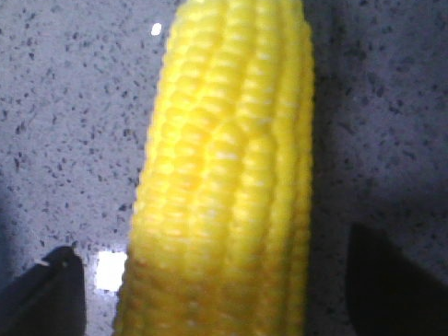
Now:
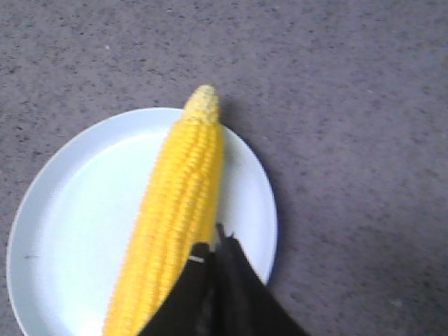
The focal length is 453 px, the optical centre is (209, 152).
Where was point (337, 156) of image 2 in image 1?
[61, 82]
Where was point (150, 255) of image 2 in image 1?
out of view
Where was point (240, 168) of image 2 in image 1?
out of view
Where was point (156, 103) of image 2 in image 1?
out of view
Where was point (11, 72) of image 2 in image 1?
out of view
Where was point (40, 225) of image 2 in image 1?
out of view
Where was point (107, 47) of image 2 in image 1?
out of view
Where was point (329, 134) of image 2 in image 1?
[41, 43]
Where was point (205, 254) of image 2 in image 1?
on the gripper
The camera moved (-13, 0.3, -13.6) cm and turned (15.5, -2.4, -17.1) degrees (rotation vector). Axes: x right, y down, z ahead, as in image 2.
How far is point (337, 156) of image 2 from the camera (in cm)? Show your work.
In image 1: (61, 82)
Lens distortion: small
With the camera's turn undone = (61, 82) rotated by (-15.5, 2.4, 17.1) degrees = (92, 167)
Parallax in x = 92 - 337 = -245 px
Pixels from centre = 92 - 209 = -117 px
Depth = (focal length * move right - pixels from centre * move ahead) / parallax = (453 * (-13) - (-117) * (-13.6)) / (-245) = (-5889 - 1591.2) / (-245) = -7480.2 / (-245) = 30.5 cm
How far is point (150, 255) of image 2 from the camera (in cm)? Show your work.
In image 1: out of view, so can't triangulate
Estimated depth ~ 25.9 cm
